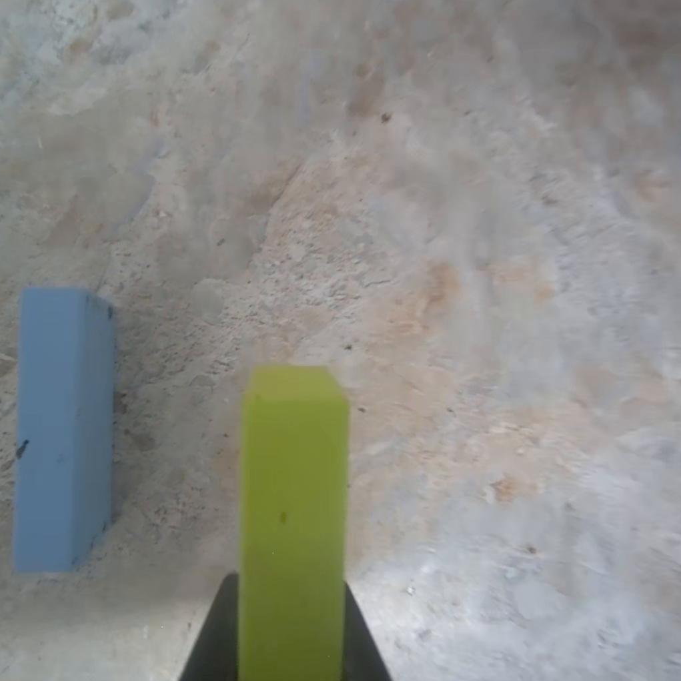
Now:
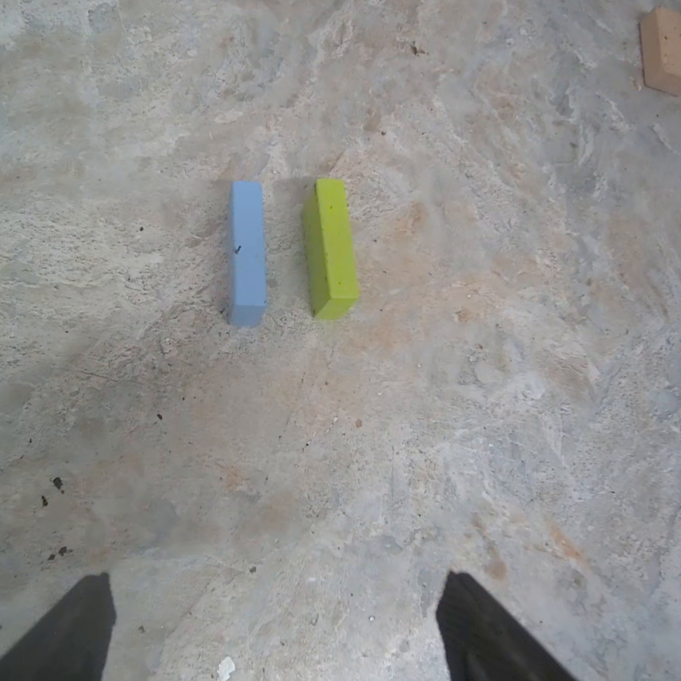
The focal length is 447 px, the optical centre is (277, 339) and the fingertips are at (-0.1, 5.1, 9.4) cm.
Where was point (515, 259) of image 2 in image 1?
[621, 371]
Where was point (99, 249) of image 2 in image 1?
out of view
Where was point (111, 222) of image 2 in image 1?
out of view
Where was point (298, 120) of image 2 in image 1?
[216, 99]
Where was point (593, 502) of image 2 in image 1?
out of view
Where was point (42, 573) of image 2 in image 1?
out of view
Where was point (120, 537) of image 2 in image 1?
out of view
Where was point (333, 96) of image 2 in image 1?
[291, 41]
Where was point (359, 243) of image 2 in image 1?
[318, 360]
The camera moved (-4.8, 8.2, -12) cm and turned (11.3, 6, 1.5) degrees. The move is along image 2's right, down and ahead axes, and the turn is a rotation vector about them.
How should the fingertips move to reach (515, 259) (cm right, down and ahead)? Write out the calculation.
Match in image 1: (621, 371)
Lens distortion: small
With the camera's turn undone = (621, 371) rotated by (-11.3, -6, -1.5) degrees = (563, 448)
Shift in y = 448 - 259 = 189 px
Pixels from centre = 448 - 339 = 109 px
Depth = (focal length * move down - pixels from centre * move ahead) / shift = (447 * 8.2 - 109 * (-12)) / 189 = (3665.4 - (-1308)) / 189 = 4973.4 / 189 = 26.3 cm
Right of the camera ~ 14.0 cm
Down from the camera ~ -4.4 cm
From the fingertips = (right, down, depth) - fingertips = (14.0, -4.4, 26.3) - (-0.1, 5.1, 9.4) = (14.1, -9.5, 16.9) cm
Between the fingers? no
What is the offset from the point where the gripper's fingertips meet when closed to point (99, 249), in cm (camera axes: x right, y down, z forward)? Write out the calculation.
Match in image 1: out of view, so can't triangulate
Depth ~ 22.6 cm
Right of the camera ~ -9.0 cm
Down from the camera ~ -4.3 cm
From the fingertips = (right, down, depth) - fingertips = (-9.0, -4.3, 22.6) - (-0.1, 5.1, 9.4) = (-8.9, -9.4, 13.2) cm
Between the fingers? no
